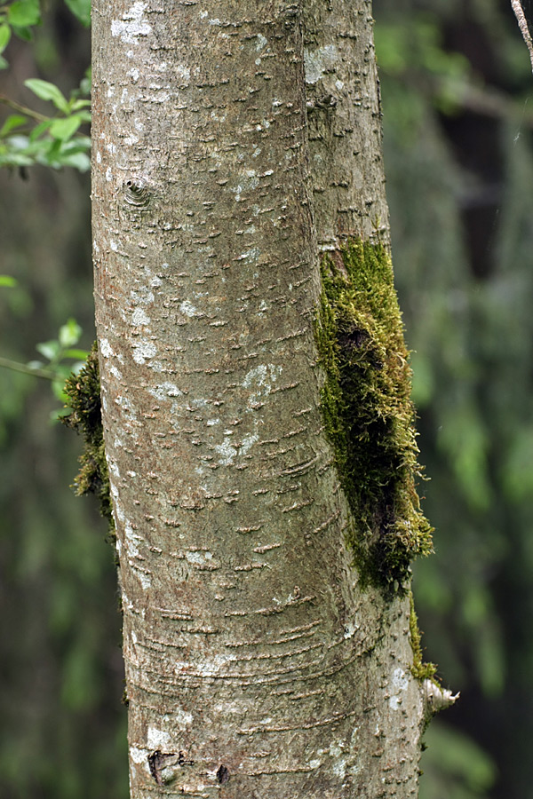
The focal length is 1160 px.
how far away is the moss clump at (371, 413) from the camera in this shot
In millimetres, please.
I'd say 792 mm.
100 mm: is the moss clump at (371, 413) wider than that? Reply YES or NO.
NO
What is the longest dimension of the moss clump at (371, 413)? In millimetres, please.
240 mm.
